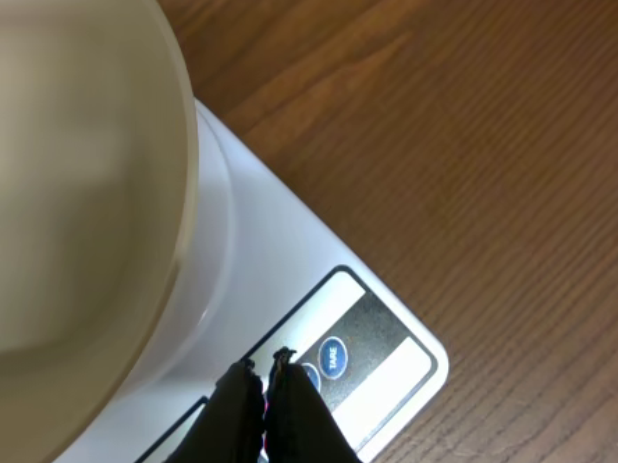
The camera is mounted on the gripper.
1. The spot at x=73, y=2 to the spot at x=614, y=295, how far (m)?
0.236 m
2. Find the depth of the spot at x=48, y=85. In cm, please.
16.1 cm
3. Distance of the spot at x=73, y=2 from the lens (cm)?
13.6 cm
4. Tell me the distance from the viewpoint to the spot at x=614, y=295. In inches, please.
7.9 in
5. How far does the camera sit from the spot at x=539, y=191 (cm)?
21.0 cm
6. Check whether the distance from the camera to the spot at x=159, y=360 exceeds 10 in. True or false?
false
